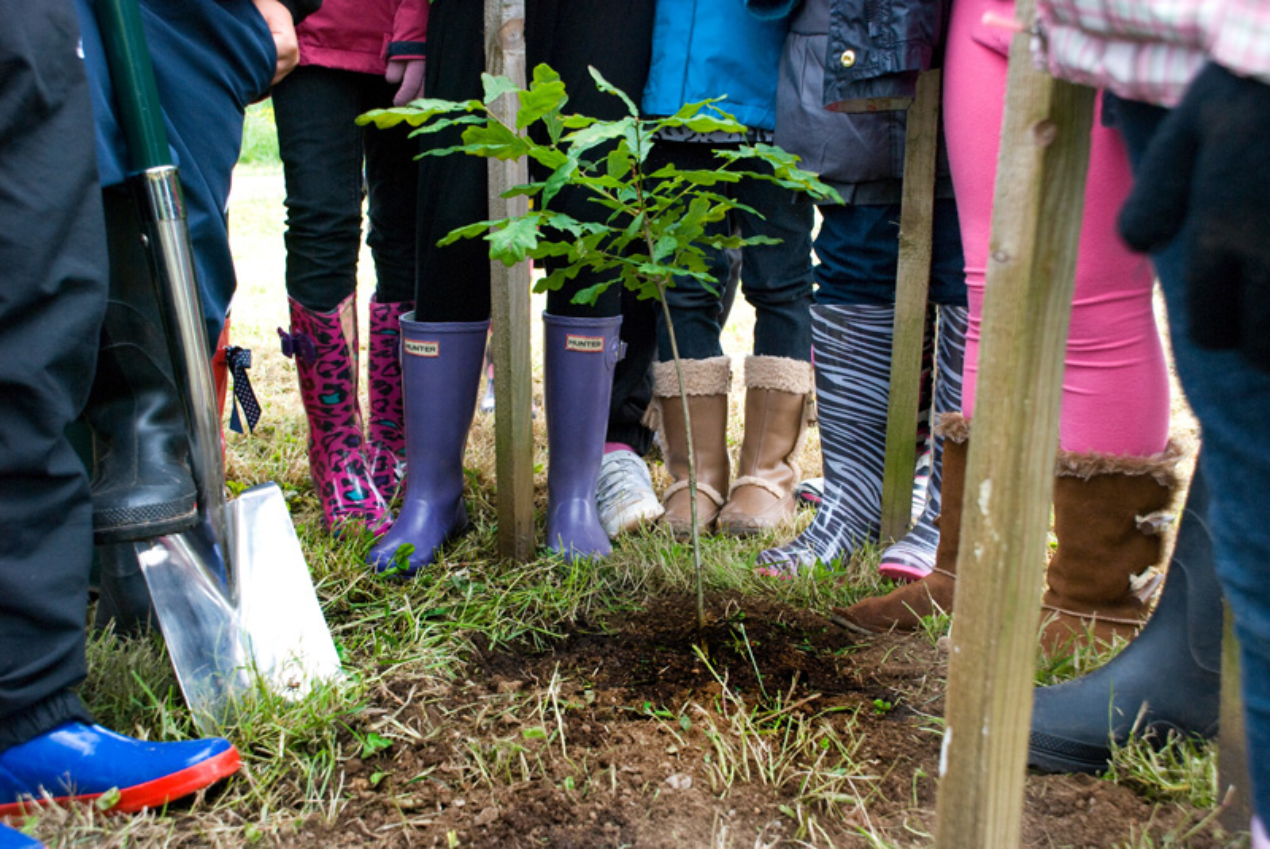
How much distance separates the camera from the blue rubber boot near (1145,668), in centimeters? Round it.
about 112 cm
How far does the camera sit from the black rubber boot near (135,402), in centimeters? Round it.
about 125 cm
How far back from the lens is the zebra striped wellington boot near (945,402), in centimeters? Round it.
about 153 cm
